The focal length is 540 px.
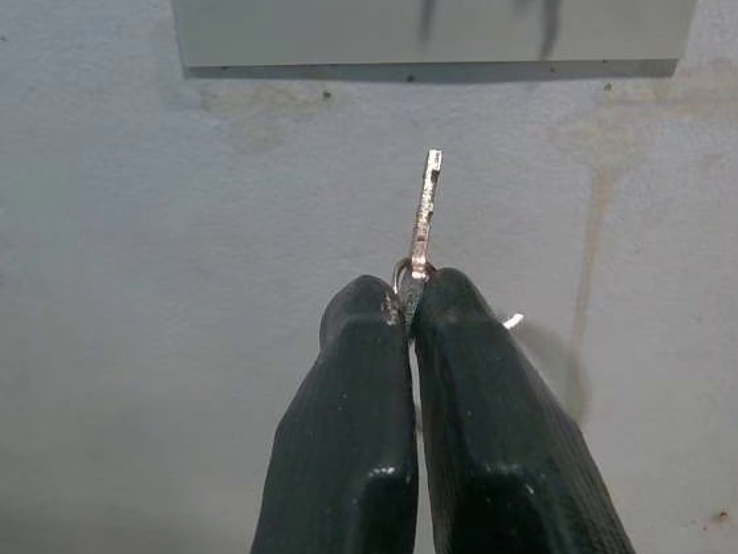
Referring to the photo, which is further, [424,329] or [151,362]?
[151,362]

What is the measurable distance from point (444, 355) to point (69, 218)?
433 mm

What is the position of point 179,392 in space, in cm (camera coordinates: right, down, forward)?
(-17.2, 10.5, 48.5)

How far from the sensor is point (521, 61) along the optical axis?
330 mm

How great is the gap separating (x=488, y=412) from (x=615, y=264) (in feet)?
1.173

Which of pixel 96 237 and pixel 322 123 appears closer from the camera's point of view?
pixel 322 123

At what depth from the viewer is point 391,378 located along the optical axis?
0.069 meters

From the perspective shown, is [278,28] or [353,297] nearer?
[353,297]

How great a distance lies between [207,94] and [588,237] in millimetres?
283

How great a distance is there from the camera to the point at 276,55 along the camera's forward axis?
347 millimetres

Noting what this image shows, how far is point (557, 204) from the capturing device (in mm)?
368

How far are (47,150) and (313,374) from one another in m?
0.418

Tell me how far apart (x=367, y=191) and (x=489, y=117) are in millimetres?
96

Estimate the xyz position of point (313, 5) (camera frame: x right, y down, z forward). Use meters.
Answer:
(-0.035, -0.170, 0.330)

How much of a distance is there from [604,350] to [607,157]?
0.151 meters

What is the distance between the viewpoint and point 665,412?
432 millimetres

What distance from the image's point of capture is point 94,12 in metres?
0.350

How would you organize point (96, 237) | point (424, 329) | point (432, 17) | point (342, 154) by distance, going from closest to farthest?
point (424, 329) → point (432, 17) → point (342, 154) → point (96, 237)

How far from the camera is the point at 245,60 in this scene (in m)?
0.351

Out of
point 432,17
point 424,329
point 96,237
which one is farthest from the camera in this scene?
point 96,237

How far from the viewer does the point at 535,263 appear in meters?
0.388

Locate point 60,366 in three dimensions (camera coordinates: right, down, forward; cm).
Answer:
(-28.6, 8.3, 49.1)

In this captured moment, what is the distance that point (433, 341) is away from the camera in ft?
0.254
